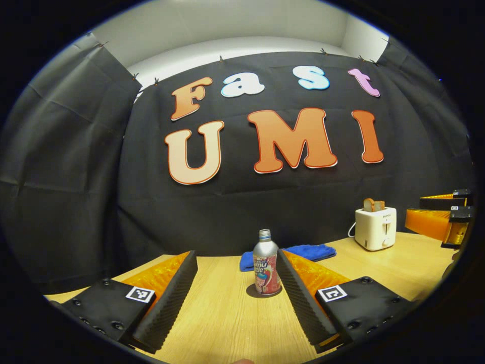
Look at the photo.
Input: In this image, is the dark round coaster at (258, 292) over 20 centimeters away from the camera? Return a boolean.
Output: True
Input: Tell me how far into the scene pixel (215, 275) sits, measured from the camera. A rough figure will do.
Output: Roughly 44 centimeters
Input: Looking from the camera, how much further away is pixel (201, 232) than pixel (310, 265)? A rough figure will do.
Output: Roughly 53 centimeters
